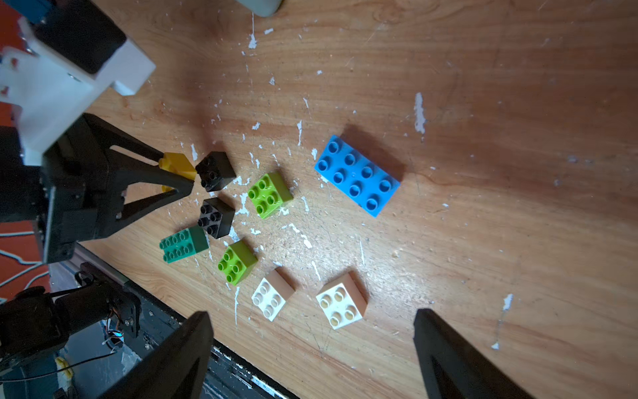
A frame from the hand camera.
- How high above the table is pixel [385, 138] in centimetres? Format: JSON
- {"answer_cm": 0.0}
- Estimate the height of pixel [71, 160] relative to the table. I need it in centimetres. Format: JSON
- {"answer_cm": 12.7}
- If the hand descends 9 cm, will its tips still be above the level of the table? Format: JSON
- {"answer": true}
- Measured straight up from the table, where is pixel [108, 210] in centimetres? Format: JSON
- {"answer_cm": 11.2}
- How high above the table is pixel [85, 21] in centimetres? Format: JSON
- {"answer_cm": 12.6}
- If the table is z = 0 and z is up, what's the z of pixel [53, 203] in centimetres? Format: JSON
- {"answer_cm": 14.1}
